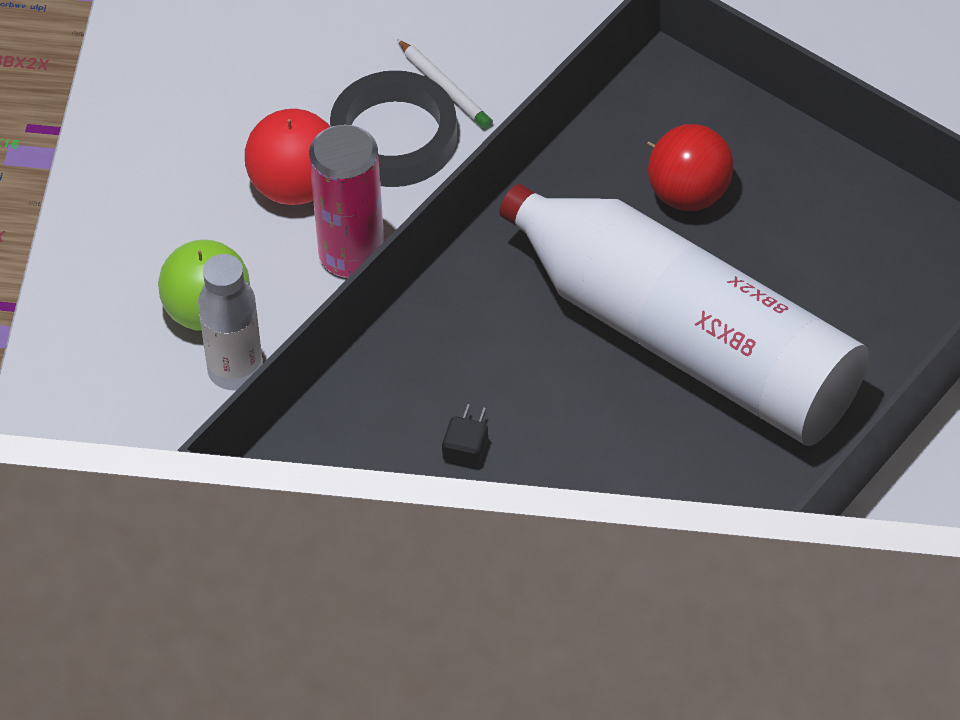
Who is nearer to the camera, the spot at (458, 699) or the bottle at (229, 323)?
Answer:
Looks like the spot at (458, 699).
Say which is nearer to the lens: the spot at (414, 671) or the can at (346, 197).
Answer:
The closer one is the spot at (414, 671).
The spot at (365, 383) and the spot at (854, 691): which is further from the camera?
Answer:
The spot at (365, 383) is more distant.
Roughly how far is the spot at (414, 671) from the marker at (446, 85) in the actual scene?
Answer:
Around 87 cm.
If I'm looking through this camera, how far away is the marker at (446, 85)?
Answer:
About 322 cm from the camera.
